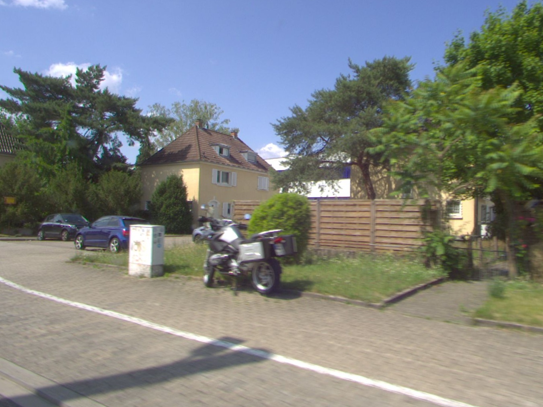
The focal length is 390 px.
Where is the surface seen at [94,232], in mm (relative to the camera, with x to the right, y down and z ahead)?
(-6781, 1092, 16124)

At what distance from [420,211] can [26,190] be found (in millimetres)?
25204

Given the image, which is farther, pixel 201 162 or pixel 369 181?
pixel 201 162

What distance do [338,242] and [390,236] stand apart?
5.05ft

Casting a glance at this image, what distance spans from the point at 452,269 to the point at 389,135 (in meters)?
3.42

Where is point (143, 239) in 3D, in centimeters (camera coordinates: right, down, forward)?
(-279, 75, 908)

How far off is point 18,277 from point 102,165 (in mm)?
30784

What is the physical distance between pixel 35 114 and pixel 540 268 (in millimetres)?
40291

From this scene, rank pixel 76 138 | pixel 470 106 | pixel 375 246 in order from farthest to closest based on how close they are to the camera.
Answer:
pixel 76 138, pixel 375 246, pixel 470 106

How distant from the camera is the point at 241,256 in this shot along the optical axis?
7001mm

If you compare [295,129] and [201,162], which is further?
[201,162]

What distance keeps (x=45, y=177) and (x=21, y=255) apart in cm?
2133

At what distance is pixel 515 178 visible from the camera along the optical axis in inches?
274

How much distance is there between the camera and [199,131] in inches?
1604

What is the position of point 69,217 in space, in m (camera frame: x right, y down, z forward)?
(-11.90, 0.78, 24.98)

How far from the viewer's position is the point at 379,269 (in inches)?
321

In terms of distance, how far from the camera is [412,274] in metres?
7.87

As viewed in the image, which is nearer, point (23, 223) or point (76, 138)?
point (23, 223)

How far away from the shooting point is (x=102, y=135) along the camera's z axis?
39.3m

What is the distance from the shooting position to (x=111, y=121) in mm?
36919

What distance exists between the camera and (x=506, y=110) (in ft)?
26.9

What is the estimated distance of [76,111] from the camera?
123 feet

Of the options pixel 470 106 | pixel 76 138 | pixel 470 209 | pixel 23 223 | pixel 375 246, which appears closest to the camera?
pixel 470 106
